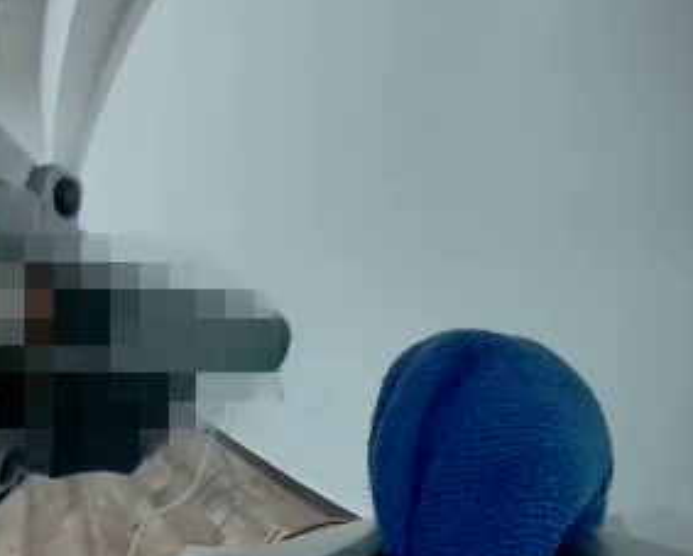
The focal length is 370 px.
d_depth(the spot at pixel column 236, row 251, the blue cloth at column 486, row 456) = 678 mm.
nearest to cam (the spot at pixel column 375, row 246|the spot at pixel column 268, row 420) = The spot at pixel column 375, row 246.
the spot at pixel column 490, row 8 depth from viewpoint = 287 mm.
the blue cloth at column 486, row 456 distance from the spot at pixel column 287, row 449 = 853 mm.
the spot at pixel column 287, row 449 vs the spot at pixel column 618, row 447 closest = The spot at pixel column 618, row 447.
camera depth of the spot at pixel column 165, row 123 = 928 mm.
